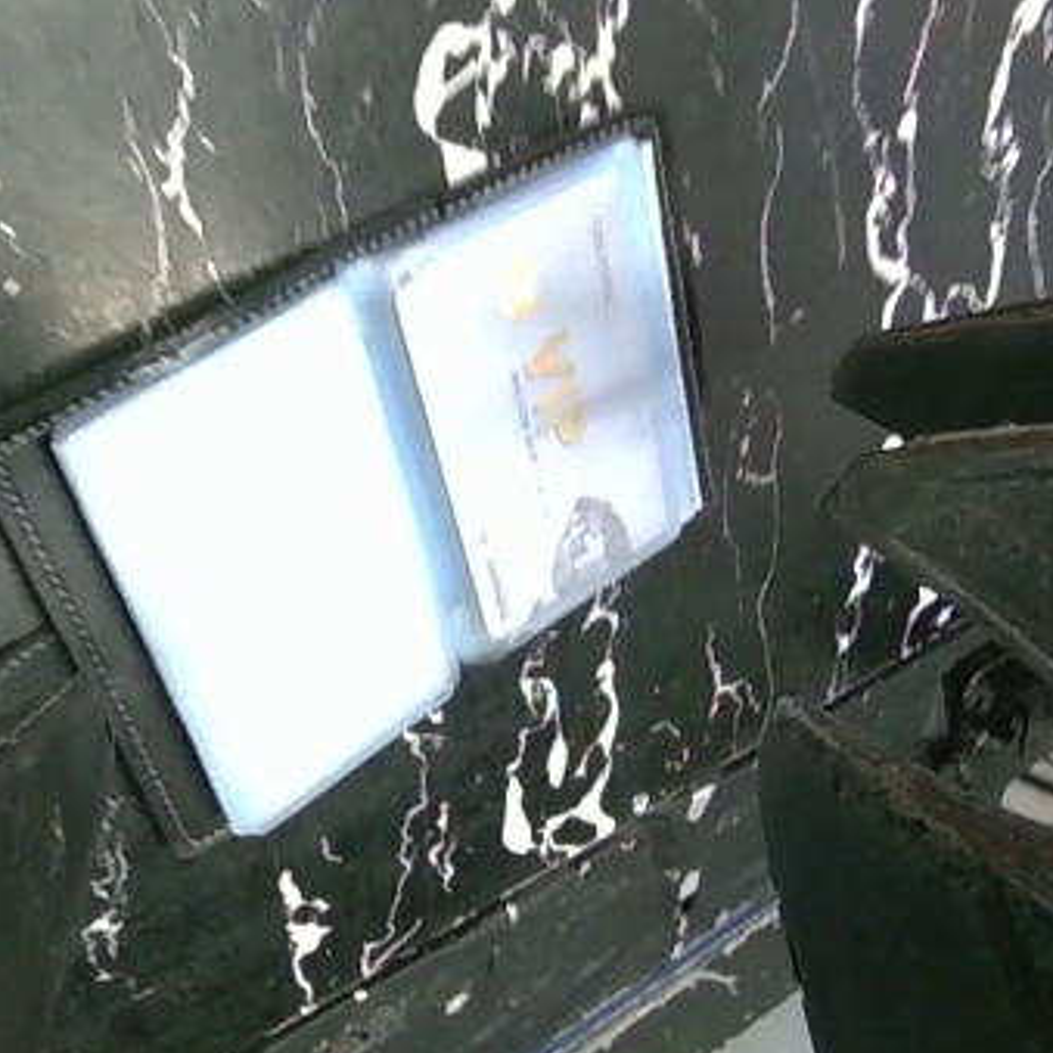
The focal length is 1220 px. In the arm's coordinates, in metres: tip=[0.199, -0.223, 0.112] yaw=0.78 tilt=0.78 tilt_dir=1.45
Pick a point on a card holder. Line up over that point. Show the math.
Card holder: pixel (231, 504)
Where the gripper would land: (136, 504)
Error right in the picture ≈ 0.018 m
Error up in the picture ≈ -0.005 m
Picture right, in the arm's axes = (cos(yaw), sin(yaw)) = (cos(0.78), sin(0.78)) = (0.711, 0.703)
Picture up, in the arm's axes = (-sin(yaw), cos(yaw)) = (-0.703, 0.711)
Move = error right × picture right + error up × picture up = 0.018 × (0.711, 0.703) + (-0.005) × (-0.703, 0.711) = (0.016, 0.009) m
Target = tip + move = (0.199, -0.223) + (0.016, 0.009) = (0.215, -0.214) m
Distance to move = √(0.016² + 0.009²) = 0.018 m
Already lined up (within 0.02 m)? 0.018 < 0.02, so yes
